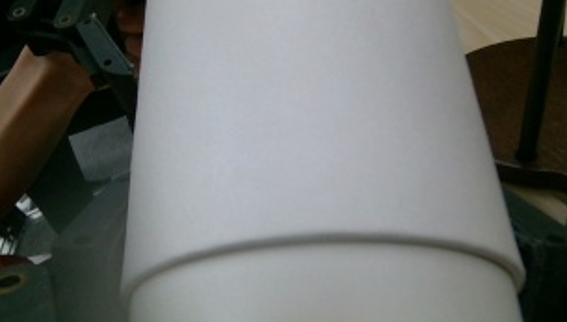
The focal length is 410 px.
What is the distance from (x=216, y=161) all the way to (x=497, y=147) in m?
0.174

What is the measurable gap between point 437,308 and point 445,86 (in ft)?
0.114

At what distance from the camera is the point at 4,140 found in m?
0.288

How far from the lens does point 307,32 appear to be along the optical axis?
0.059 meters

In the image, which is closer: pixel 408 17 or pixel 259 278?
pixel 259 278

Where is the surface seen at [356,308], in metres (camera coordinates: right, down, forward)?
(0.008, 0.017, 0.046)

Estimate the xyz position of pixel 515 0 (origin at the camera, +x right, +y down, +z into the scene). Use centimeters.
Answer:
(16.4, -11.3, 29.4)

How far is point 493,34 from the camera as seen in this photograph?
0.898 ft

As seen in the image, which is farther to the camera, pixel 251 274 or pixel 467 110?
pixel 467 110

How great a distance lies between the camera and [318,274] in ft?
0.153

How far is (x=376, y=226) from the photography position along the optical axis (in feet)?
0.163

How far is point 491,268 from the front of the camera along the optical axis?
0.057 metres

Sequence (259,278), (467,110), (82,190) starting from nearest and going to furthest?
1. (259,278)
2. (467,110)
3. (82,190)

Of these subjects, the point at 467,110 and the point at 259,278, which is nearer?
the point at 259,278

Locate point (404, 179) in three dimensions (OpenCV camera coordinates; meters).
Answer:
(0.016, 0.002, 0.054)

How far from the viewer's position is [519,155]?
0.180m

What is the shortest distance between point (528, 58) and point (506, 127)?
5.8 centimetres

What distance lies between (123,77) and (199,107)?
93 millimetres

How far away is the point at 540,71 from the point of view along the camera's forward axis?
150 millimetres

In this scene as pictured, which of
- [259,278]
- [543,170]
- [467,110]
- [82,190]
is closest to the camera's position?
[259,278]

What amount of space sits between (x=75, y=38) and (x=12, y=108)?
169 millimetres

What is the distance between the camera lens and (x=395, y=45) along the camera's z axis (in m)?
0.064

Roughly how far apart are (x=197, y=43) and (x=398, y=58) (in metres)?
0.031
